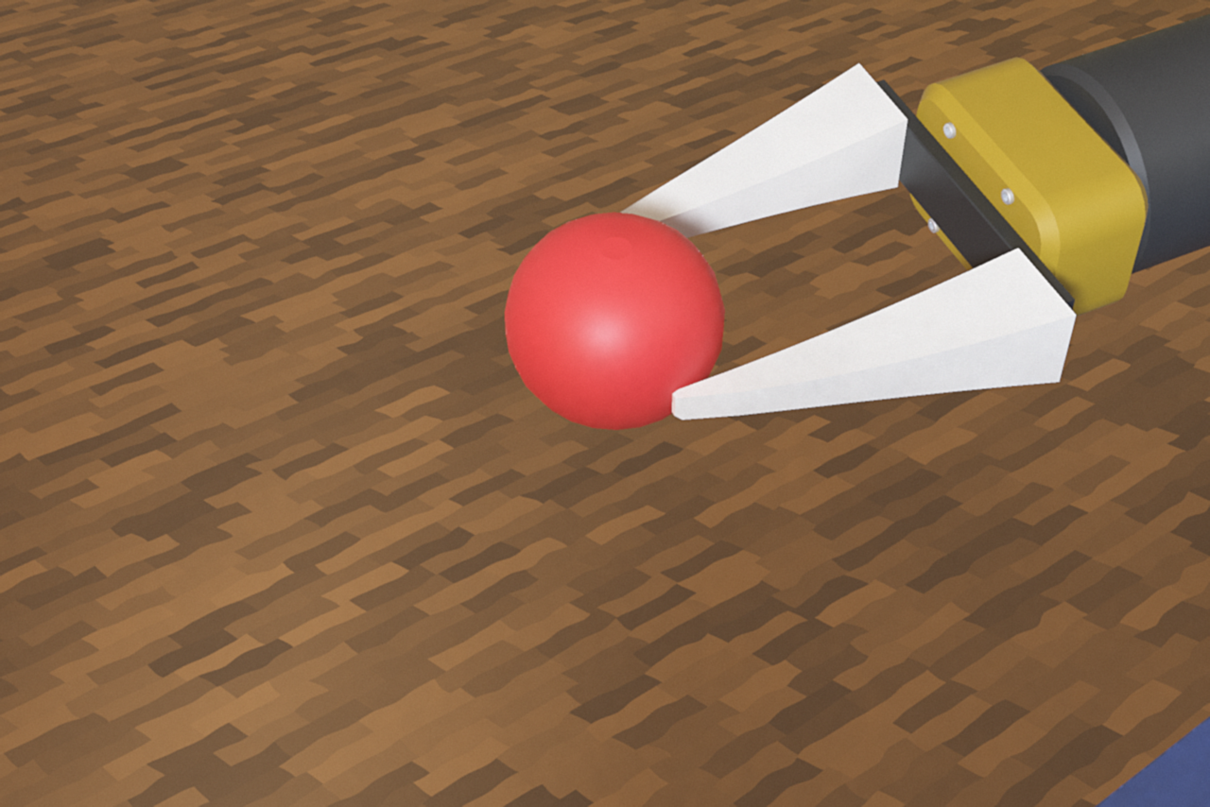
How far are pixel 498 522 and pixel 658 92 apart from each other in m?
1.212

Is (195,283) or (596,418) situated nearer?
(596,418)

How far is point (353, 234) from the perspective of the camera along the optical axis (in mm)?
2672

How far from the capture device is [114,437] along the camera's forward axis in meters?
2.221

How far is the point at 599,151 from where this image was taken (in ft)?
9.517

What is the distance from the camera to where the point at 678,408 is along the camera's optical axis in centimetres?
62.0

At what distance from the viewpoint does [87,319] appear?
2.474m

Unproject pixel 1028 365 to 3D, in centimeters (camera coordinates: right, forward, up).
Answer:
(12.9, 63.8, 1.2)

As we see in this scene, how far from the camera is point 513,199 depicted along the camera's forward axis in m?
2.759

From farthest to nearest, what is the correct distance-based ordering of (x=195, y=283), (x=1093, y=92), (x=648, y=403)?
(x=195, y=283)
(x=1093, y=92)
(x=648, y=403)

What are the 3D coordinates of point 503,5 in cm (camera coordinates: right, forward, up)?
(-16.9, 348.6, 66.2)

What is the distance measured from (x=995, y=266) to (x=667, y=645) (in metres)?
1.249

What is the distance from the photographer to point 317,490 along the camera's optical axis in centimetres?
211.4

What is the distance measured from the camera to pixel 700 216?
2.205ft

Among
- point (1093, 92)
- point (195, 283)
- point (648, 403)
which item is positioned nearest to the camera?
point (648, 403)

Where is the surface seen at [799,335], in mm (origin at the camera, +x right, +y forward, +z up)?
(221, 2390, 77)

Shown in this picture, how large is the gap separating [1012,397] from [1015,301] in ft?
5.404

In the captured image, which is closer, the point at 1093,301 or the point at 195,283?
the point at 1093,301

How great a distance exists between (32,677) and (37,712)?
54 millimetres

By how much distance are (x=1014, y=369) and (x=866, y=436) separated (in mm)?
1553

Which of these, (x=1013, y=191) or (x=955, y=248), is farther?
(x=955, y=248)

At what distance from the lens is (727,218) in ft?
2.227

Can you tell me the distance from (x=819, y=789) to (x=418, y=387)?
79.6cm
